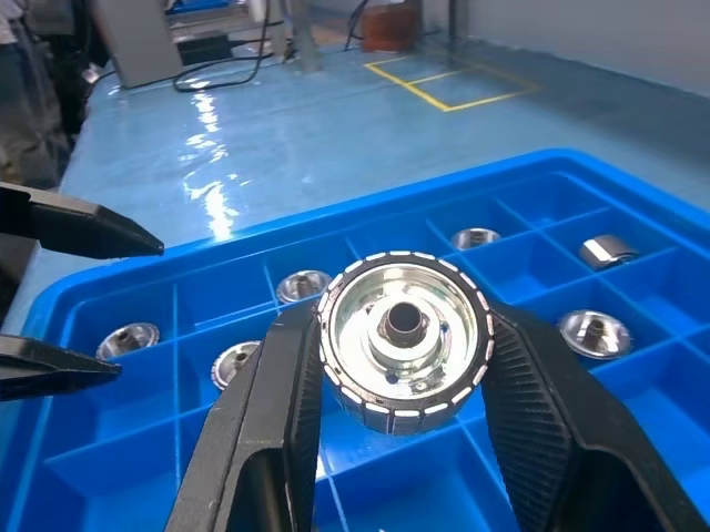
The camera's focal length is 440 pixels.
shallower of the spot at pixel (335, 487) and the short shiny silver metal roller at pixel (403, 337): The short shiny silver metal roller at pixel (403, 337).
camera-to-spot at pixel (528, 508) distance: 69 mm.
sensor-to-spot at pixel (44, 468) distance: 169 mm.
